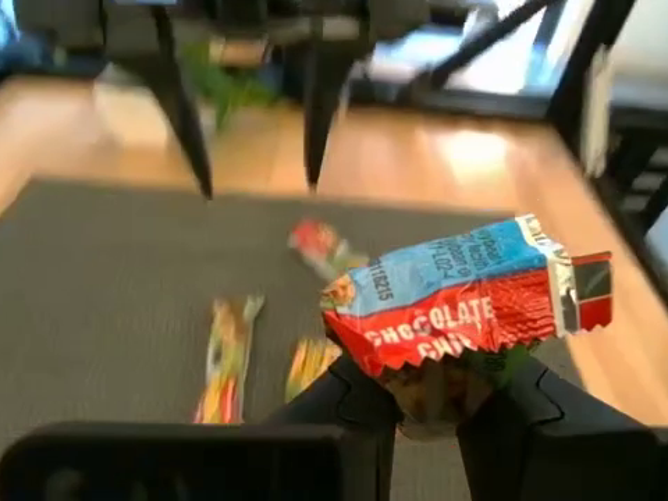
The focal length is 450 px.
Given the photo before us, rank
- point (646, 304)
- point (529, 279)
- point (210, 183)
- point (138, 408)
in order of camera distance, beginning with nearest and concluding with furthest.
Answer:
point (529, 279) → point (210, 183) → point (138, 408) → point (646, 304)

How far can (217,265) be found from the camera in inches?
15.40

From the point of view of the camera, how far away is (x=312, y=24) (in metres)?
0.223

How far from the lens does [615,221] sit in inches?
18.80

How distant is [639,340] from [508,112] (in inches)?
14.29

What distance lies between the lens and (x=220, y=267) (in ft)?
1.276

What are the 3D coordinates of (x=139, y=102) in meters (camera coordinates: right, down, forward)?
(-0.190, -0.146, 0.455)

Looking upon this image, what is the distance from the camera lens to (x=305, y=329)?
13.92 inches

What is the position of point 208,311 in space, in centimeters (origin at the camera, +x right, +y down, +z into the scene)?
(-9.8, 4.7, 35.9)

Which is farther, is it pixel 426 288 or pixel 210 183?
pixel 210 183

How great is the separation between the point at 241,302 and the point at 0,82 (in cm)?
45.3

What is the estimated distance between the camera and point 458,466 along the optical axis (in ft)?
0.939

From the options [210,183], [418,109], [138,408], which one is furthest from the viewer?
[418,109]

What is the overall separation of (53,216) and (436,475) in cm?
38.4

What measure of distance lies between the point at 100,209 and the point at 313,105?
10.80 inches

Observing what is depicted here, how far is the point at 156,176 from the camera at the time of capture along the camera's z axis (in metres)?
0.469

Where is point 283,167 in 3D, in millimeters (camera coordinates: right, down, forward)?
(-55, -90, 496)

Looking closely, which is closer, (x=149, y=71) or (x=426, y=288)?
(x=426, y=288)

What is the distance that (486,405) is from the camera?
2.77 inches

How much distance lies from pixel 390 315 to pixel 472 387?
0.068 ft

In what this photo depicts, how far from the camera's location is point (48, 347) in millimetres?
325

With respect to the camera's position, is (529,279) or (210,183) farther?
(210,183)

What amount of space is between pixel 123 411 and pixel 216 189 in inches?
9.18
